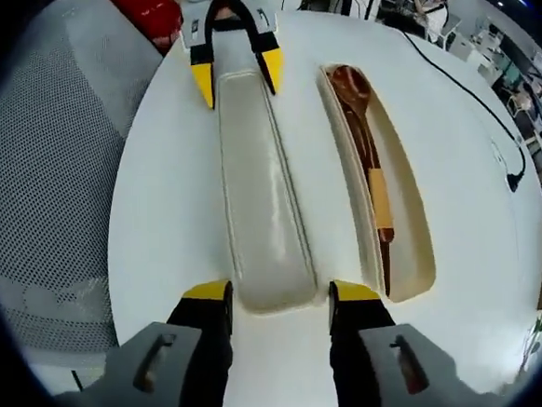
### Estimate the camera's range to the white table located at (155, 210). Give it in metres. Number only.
0.143

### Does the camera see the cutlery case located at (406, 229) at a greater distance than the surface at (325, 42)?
no

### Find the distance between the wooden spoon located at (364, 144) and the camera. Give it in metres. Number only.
0.142

